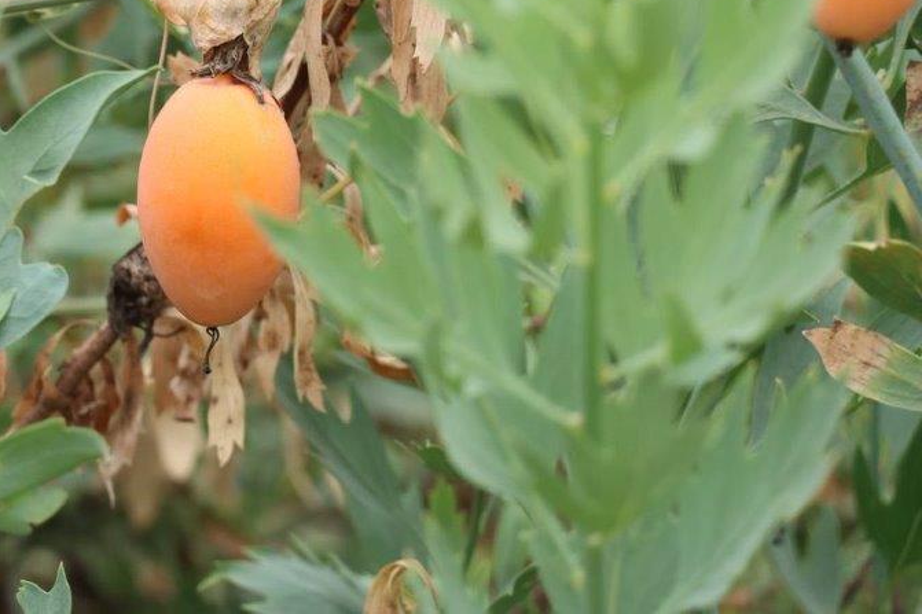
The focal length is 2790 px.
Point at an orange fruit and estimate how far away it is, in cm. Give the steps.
Pixel: (216, 197)
Endpoints: (208, 323), (224, 76)
Apparent size = √((224 − 208)² + (323 − 76)²) = 248 px
Actual size ≈ 5.1 cm
Distance from the camera = focal length × actual size / apparent size = 2790 × 5.1 / 248 = 57.4 cm
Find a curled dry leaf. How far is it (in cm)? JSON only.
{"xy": [315, 66], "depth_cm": 65.5}
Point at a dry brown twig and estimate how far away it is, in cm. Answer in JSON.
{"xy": [138, 272], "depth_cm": 68.1}
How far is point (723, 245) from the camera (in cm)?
46.8
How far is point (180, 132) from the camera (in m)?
0.58
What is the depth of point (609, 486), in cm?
47.2
